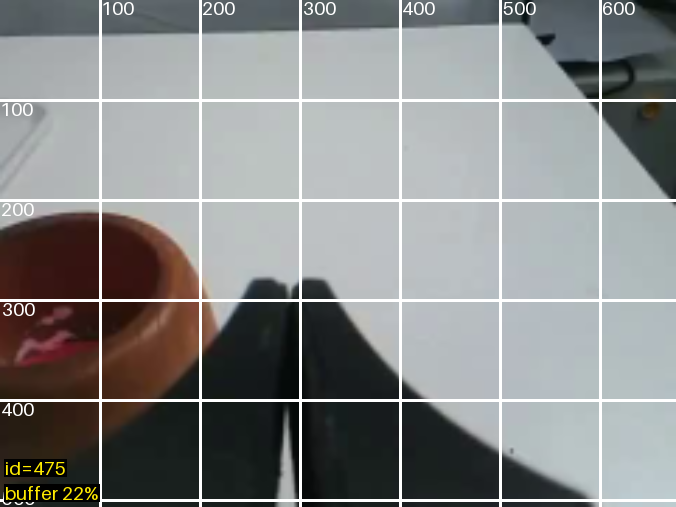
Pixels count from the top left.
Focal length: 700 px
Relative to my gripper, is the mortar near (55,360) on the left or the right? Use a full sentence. To line up with the mortar near (55,360), the gripper must shift left.
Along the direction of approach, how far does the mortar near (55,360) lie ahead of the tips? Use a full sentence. Depth-wise, along the approach, the mortar near (55,360) lies in front of the fingers by 0.085 m.
